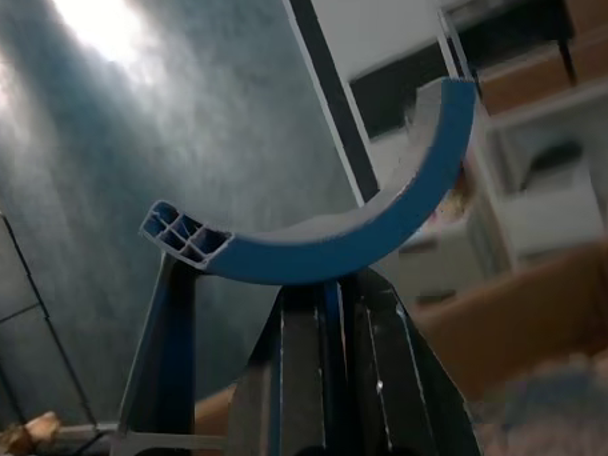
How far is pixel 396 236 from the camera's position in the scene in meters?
0.094

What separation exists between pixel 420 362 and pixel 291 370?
18mm

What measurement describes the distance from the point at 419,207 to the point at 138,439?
0.063 m

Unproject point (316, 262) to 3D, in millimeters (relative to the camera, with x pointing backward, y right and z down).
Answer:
(-86, 2, 5)

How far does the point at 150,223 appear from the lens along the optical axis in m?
0.097

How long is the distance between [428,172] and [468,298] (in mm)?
502

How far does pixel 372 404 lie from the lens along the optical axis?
7.0 cm

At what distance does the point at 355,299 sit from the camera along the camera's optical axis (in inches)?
3.46

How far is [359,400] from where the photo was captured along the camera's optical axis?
7.4 cm

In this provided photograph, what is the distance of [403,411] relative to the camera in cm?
6.8

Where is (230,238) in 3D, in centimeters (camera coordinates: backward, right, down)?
(-8.6, -1.2, 0.2)

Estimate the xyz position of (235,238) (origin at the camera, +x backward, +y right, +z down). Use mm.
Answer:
(-85, -11, 2)

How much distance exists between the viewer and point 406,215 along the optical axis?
9.5 centimetres

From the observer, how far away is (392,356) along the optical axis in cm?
7.5

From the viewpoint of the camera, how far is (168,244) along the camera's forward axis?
0.295 ft

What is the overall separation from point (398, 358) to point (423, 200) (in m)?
0.032
